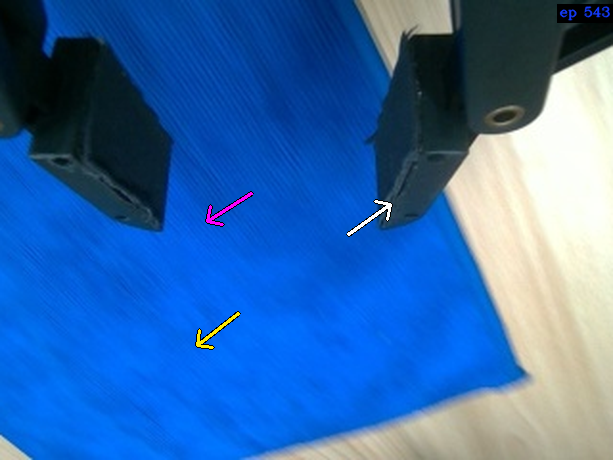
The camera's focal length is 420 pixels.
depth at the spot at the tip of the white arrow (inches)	3.4
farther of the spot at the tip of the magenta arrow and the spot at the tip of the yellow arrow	spot at the tip of the yellow arrow
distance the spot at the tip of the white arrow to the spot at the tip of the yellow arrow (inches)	5.9
